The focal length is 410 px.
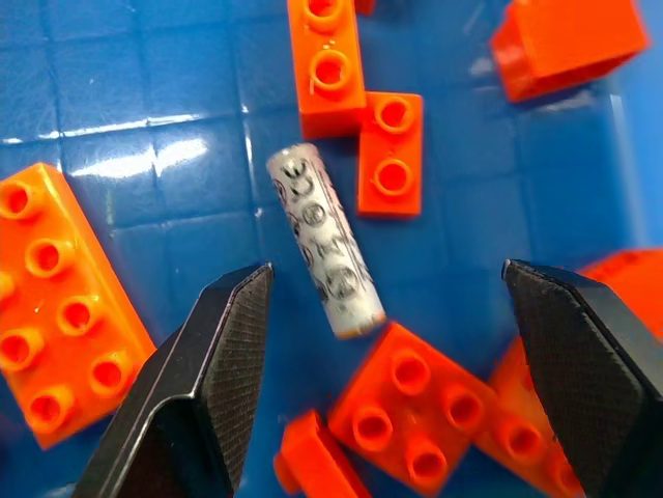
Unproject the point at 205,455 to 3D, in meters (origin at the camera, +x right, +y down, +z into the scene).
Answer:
(-0.018, 0.032, 0.062)

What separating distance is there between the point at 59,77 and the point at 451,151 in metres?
0.113

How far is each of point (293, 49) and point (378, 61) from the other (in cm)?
2.7

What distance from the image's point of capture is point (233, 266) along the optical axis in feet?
0.367

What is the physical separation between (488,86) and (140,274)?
0.359 feet

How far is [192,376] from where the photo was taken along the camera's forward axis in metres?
0.060

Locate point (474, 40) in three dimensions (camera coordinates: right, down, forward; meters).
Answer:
(0.042, -0.059, 0.115)

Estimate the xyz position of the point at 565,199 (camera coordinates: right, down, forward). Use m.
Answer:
(0.066, -0.014, 0.113)

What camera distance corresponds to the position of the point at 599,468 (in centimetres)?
6.7

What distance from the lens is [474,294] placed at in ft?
0.367

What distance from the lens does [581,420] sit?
71 millimetres

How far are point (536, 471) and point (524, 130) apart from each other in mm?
89

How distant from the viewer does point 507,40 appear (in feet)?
0.351

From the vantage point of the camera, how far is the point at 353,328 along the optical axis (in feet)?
0.324

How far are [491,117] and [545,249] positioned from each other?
0.040 meters

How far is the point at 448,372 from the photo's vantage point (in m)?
0.099

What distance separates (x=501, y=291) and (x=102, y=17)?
0.137 meters

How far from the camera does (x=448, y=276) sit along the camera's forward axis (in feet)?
0.368
